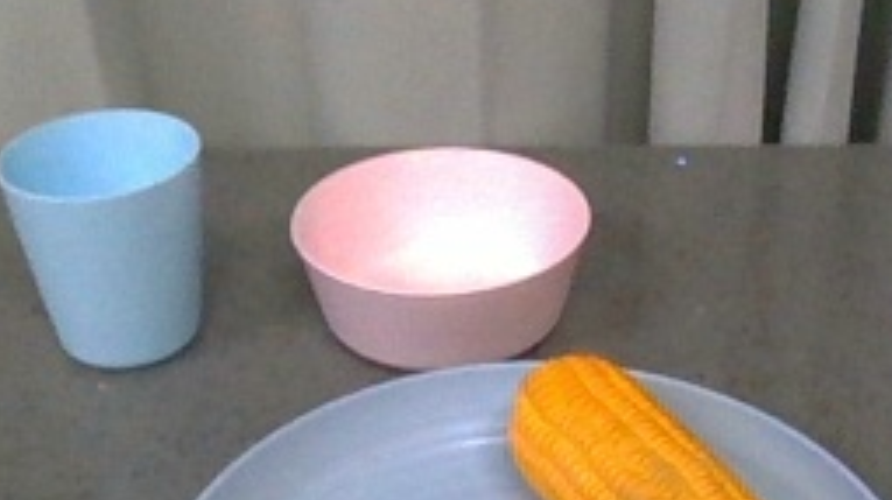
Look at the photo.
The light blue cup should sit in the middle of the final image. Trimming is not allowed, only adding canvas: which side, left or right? left
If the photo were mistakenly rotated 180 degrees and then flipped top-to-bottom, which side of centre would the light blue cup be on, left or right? right
